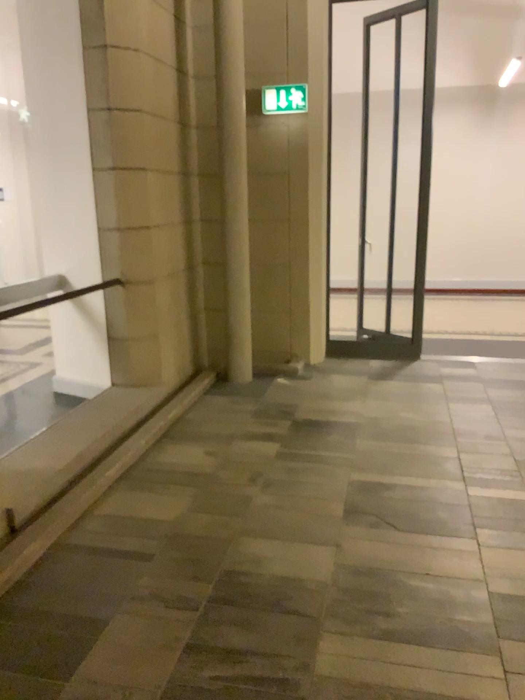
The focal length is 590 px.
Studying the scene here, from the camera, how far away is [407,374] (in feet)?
16.2

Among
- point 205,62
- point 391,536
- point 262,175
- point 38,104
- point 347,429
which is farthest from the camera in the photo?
point 262,175

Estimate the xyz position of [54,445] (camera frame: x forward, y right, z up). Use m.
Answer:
(3.33, -1.17, -0.59)

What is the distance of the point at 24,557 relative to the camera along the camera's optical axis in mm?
2434

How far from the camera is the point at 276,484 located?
3.14 meters

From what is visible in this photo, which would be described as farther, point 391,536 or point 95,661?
point 391,536

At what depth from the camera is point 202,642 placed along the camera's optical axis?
2.03 metres

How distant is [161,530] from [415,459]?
1.52m

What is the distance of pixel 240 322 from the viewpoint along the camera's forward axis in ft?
15.5

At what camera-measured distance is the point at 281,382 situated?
189 inches

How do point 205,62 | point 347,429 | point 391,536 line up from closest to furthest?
1. point 391,536
2. point 347,429
3. point 205,62

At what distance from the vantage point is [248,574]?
7.81 ft

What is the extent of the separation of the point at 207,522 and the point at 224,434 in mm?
1062

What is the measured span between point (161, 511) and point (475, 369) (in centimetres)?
319

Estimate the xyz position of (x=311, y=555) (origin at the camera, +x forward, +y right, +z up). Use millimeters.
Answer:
(2504, 215, -907)

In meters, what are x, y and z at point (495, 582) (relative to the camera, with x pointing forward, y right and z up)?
(2.31, 0.92, -0.94)

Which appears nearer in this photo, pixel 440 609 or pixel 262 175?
pixel 440 609

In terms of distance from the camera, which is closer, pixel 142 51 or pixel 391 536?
pixel 391 536

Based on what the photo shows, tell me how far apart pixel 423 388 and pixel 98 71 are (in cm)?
327

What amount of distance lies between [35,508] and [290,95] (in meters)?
3.68

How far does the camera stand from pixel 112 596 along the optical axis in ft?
7.42

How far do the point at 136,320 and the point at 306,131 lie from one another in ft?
6.95

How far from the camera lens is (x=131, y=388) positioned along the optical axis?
4441 millimetres
